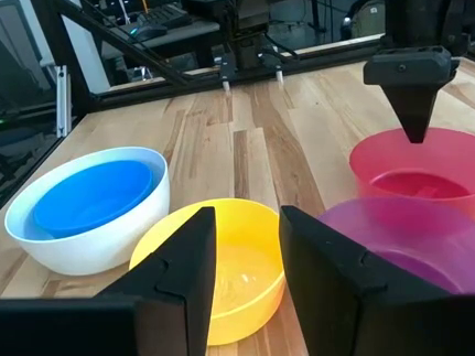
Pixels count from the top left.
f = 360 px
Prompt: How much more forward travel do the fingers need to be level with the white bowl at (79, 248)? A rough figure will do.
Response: I'd say 6 in.

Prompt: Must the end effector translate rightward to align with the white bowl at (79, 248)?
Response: No.

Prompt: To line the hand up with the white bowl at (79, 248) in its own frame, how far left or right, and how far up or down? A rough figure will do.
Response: You'd move 5 in left and 5 in down.

